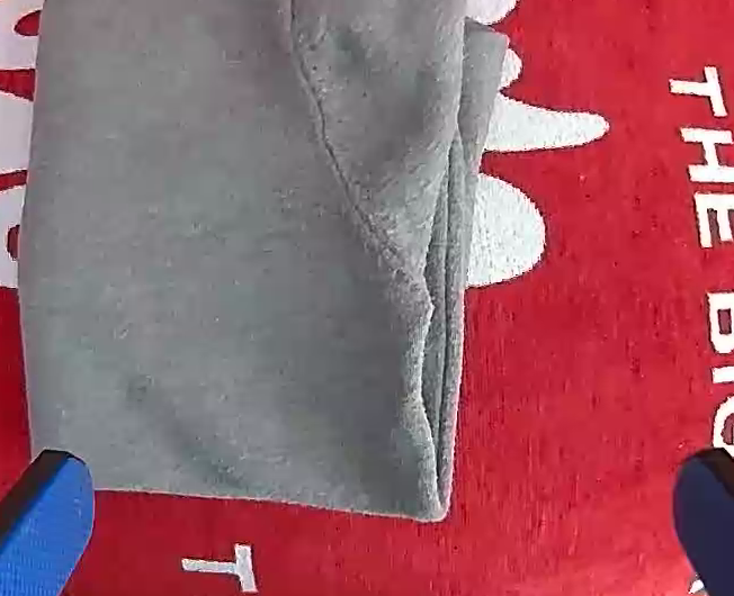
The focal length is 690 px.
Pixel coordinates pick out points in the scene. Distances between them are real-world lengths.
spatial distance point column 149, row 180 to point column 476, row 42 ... 6.9 in
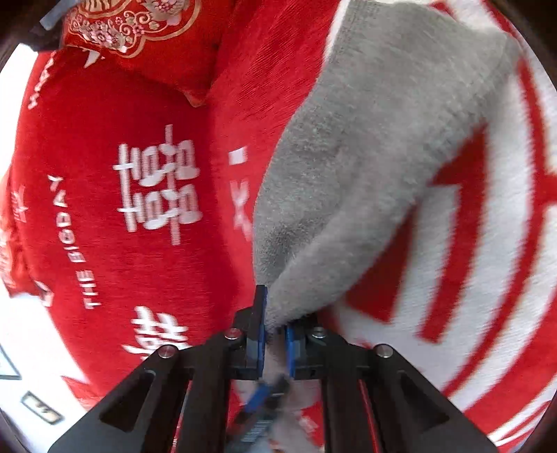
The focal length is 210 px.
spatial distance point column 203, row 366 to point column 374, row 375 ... 2.5 in
